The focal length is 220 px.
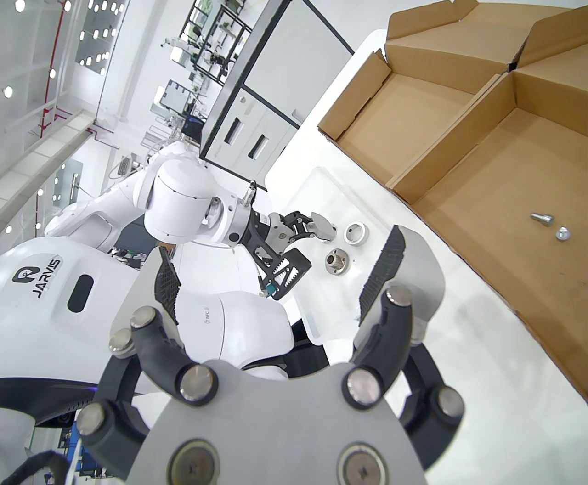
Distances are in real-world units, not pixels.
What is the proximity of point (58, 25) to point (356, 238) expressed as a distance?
6822mm

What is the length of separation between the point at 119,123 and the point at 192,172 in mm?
6711

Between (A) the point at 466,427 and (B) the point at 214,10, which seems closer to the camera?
(A) the point at 466,427

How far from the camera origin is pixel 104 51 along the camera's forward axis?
433.7 centimetres

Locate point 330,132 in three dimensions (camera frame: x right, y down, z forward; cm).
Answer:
(13.0, -26.8, 56.8)

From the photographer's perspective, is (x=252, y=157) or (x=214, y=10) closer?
(x=252, y=157)

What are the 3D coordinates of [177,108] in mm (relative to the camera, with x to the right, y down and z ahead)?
(-1926, -2377, 4061)

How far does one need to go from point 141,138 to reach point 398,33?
6.471 meters

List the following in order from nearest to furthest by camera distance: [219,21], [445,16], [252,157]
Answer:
[445,16]
[252,157]
[219,21]

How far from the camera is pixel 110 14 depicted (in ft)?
12.884

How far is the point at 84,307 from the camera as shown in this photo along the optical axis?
1.113 feet

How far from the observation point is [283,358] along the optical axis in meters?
0.535

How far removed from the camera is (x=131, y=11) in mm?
3837

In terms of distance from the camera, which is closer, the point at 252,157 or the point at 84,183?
the point at 252,157

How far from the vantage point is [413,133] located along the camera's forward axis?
41.1 cm

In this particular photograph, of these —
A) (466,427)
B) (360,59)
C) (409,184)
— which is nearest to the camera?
(466,427)

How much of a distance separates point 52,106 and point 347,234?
7.400 m

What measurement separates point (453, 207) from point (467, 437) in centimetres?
29.8

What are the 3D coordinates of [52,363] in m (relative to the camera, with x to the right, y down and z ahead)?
(-0.310, 0.175, 0.280)

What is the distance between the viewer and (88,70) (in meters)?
4.547

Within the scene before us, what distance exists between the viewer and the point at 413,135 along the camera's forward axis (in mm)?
410

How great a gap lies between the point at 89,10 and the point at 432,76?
22.018 ft

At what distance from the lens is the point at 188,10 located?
3.884 meters
